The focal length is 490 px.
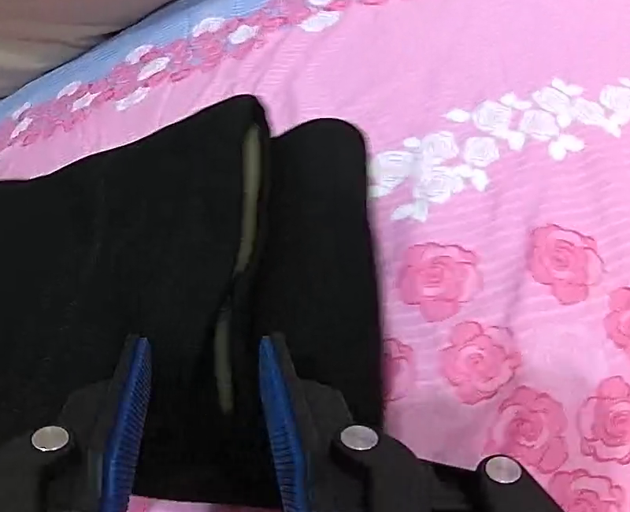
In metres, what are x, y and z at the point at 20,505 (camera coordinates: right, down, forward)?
(-0.041, 0.038, 0.054)

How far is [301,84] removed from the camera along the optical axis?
337 mm

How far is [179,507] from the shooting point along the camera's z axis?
0.166 m

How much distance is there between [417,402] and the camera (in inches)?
6.83

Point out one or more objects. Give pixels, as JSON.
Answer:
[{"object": "black pants", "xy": [128, 276]}]

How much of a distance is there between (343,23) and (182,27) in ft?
0.774

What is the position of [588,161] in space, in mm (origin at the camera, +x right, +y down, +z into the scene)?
(142, -44, 214)

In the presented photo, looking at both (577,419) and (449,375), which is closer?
(577,419)

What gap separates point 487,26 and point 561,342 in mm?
252

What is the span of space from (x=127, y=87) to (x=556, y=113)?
41.1 centimetres

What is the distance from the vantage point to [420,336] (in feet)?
0.627

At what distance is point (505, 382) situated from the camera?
167mm

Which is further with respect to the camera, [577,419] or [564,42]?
[564,42]

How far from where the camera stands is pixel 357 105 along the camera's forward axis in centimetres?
30.0

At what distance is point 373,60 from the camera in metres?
0.331

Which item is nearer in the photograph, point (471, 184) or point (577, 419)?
point (577, 419)

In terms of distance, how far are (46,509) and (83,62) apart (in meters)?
0.657

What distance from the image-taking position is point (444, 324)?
0.191 meters
